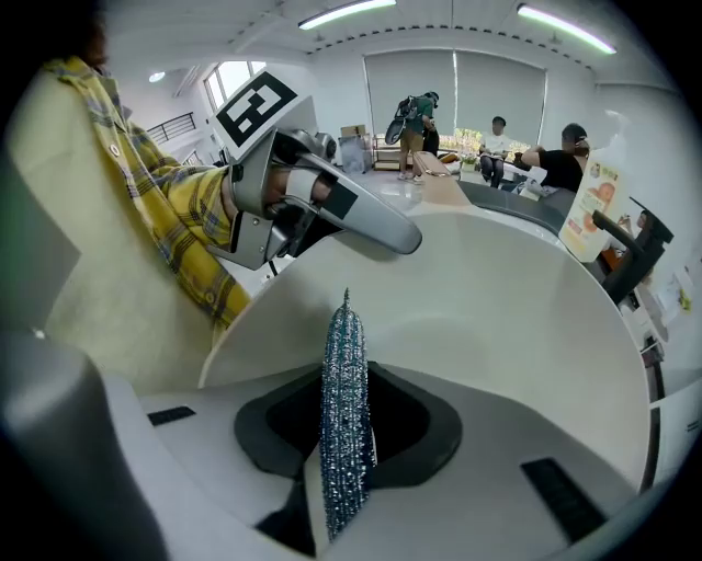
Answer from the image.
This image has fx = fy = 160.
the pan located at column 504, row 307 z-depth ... 130mm
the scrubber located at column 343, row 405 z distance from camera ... 69mm
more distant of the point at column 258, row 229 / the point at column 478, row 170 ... the point at column 478, row 170
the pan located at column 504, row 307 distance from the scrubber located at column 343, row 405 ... 170mm
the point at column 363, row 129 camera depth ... 2594mm
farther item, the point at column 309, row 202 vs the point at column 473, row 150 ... the point at column 473, row 150
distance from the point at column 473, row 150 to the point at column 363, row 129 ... 2109mm
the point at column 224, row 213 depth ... 122mm
